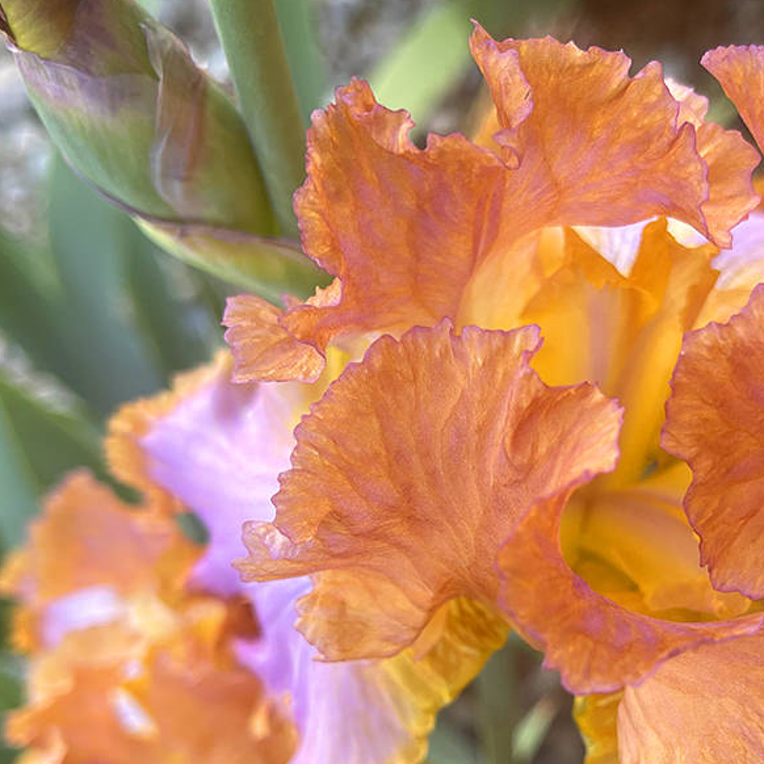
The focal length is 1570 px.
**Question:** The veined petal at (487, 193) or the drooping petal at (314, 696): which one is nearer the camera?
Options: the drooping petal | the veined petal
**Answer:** the veined petal

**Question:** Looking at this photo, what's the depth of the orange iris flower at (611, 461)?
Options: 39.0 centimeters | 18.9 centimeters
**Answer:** 18.9 centimeters

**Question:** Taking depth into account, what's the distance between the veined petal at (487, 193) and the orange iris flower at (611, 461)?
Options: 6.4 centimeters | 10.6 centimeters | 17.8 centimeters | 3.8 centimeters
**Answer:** 3.8 centimeters

